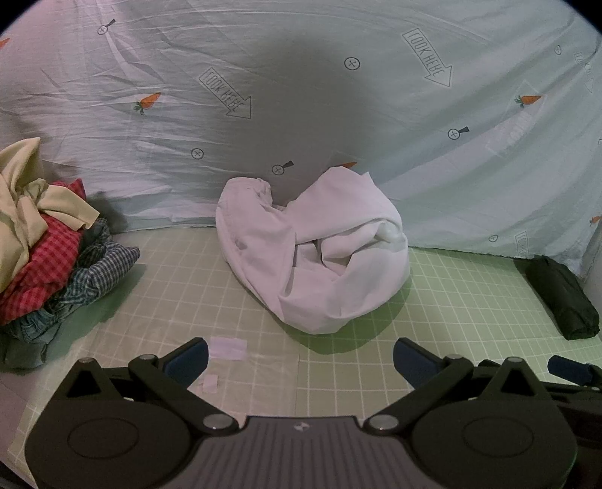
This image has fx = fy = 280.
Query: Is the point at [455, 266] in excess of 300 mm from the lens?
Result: yes
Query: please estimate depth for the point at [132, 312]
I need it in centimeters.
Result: That's 43.0 cm.
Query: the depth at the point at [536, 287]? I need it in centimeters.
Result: 56.0 cm.
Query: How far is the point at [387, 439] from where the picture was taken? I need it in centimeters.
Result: About 5.4 cm from the camera.
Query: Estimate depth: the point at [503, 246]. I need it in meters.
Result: Close to 0.647 m.
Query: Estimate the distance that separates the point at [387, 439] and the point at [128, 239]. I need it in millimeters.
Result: approx 703 mm
